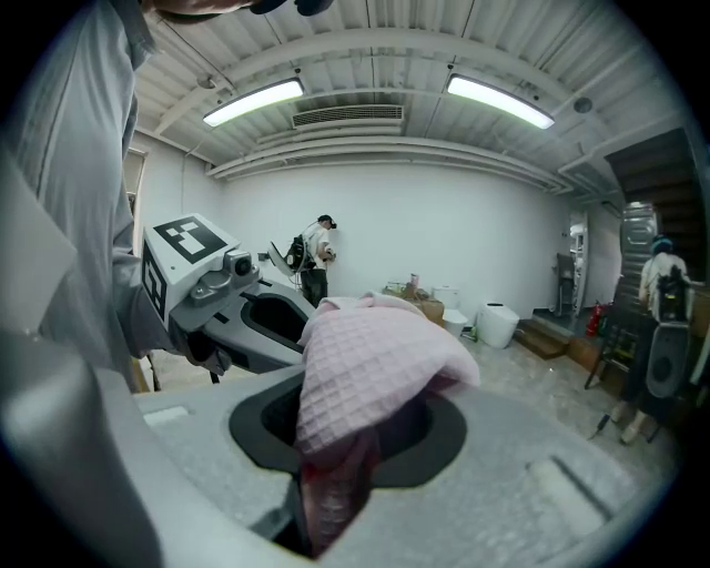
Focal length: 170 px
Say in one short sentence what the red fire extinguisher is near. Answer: The red fire extinguisher is near the wooden step, on the right side of the room.
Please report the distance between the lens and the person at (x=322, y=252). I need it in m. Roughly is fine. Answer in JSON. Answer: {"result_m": 1.8}
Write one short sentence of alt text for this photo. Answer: A fisheye view from a gripper holding a pink cloth in a white room where people with backpacks are working.
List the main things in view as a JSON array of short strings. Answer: ["pink cloth", "grey gripper", "black and white square marker", "people with backpacks", "ceiling lights", "ceiling vent", "white toilets", "wooden step", "red fire extinguisher"]
